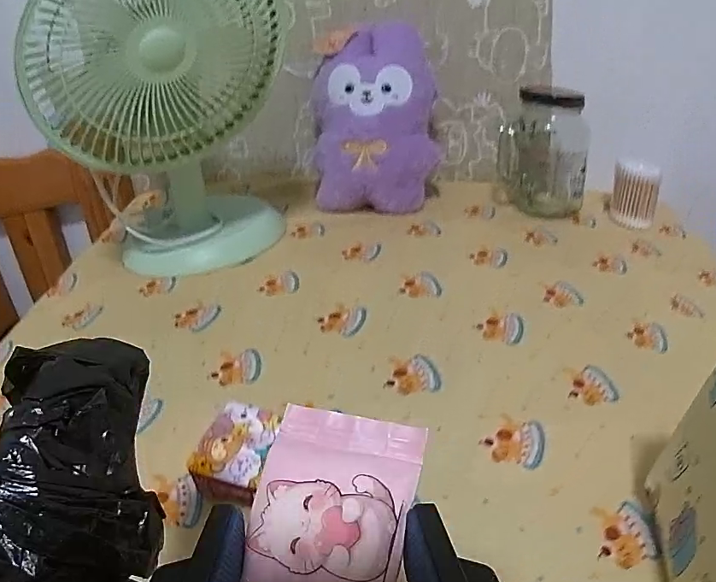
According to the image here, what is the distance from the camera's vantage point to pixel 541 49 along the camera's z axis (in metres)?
0.577

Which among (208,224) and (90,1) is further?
(208,224)

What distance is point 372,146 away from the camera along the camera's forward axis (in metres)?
0.545

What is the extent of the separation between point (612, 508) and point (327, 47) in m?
0.540

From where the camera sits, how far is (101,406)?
11.3 centimetres

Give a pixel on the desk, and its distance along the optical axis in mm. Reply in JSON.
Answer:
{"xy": [499, 315], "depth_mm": 391}

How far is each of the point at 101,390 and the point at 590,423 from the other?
27.0cm

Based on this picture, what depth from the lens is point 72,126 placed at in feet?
1.159

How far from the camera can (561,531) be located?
0.734 ft

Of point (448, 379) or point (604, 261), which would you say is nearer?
point (448, 379)

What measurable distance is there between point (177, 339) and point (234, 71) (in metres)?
0.220

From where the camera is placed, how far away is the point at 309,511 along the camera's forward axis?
0.116 m

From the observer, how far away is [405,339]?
368mm

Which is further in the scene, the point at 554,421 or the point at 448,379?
the point at 448,379

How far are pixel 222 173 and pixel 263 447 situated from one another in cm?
51.5

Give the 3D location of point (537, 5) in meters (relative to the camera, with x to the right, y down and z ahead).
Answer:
(0.218, -0.355, 0.549)

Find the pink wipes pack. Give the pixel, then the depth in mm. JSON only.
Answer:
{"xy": [328, 555], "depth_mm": 108}

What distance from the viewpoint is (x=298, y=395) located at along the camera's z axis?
0.321m

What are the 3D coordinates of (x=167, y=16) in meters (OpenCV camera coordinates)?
(-0.134, -0.211, 0.337)
